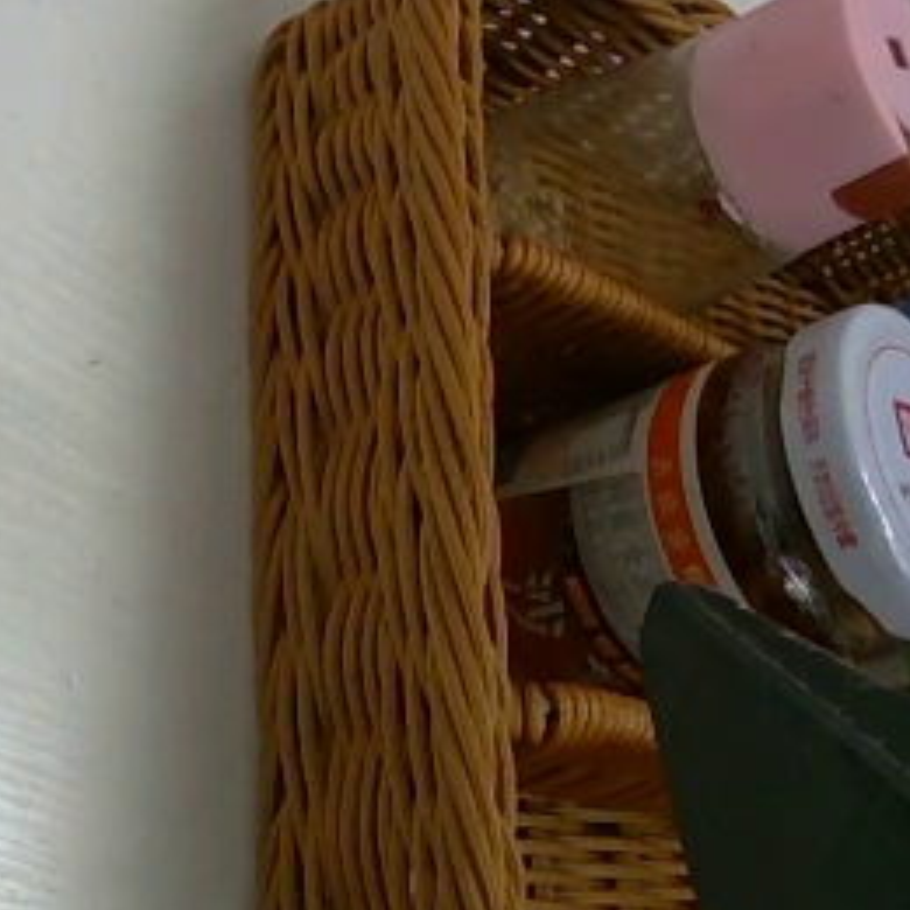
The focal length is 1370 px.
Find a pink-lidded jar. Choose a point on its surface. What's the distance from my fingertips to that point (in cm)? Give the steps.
Where the fingertips would meet: pixel (238, 616), depth ≈ 14.9 cm
Pink-lidded jar: pixel (684, 166), depth ≈ 26.5 cm
Ahead = object depth − fingertip depth = 26.5 − 14.9 = 11.6 cm
Right of the fingertips ≈ 8.3 cm
Down from the fingertips ≈ -7.5 cm
Total distance = √(ahead² + right² + down²) = √(11.6² + 8.3² + (-7.5)²) = 16.1 cm
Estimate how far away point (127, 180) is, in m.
0.280
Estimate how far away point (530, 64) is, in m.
0.343
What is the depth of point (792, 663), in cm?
11.3
